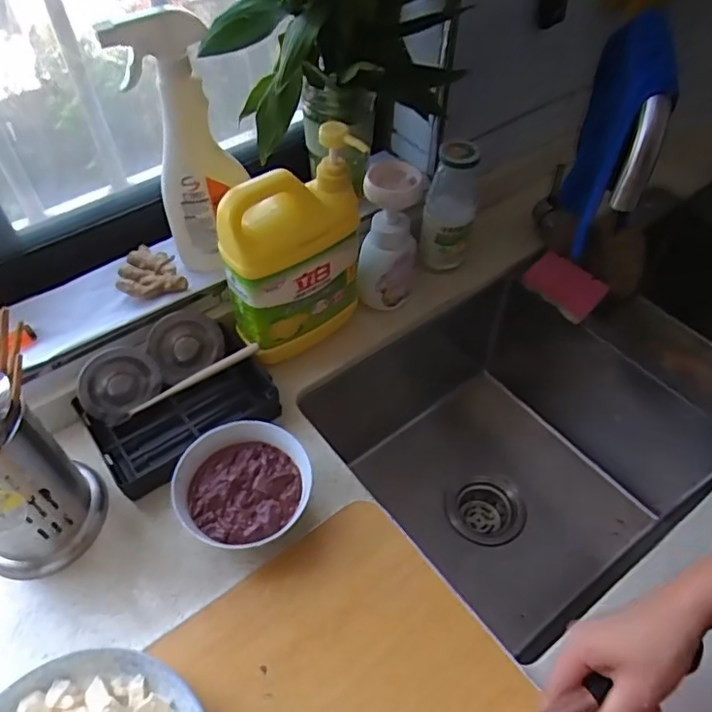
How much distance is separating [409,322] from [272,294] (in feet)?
0.699

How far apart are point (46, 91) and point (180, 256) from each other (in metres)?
0.268

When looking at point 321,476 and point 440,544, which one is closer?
point 321,476

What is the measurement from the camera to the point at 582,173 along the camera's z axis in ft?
2.106

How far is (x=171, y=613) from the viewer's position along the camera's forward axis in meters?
0.503

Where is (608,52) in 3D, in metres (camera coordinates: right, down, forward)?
(0.269, -0.323, 0.634)

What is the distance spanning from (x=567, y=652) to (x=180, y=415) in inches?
16.82

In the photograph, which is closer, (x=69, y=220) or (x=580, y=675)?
(x=580, y=675)

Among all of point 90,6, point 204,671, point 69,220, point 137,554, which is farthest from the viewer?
point 90,6

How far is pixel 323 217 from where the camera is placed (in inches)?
22.37

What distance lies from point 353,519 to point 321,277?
24.8 cm

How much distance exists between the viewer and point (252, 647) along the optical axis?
47.0 centimetres

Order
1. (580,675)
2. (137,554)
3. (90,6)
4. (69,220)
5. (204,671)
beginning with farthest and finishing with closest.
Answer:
(90,6)
(69,220)
(137,554)
(204,671)
(580,675)

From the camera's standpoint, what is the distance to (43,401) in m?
0.576

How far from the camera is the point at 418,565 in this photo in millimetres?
524

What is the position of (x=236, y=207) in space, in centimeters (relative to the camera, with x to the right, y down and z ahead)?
(-10.8, -13.3, 51.9)

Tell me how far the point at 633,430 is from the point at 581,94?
489mm

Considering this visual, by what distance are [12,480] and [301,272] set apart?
0.313 metres

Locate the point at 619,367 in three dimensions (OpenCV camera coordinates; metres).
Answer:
(0.328, 0.015, 0.731)

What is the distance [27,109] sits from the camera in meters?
0.696

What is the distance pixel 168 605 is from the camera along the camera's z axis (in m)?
0.508

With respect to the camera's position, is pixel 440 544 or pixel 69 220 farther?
pixel 440 544

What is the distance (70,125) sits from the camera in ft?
2.368
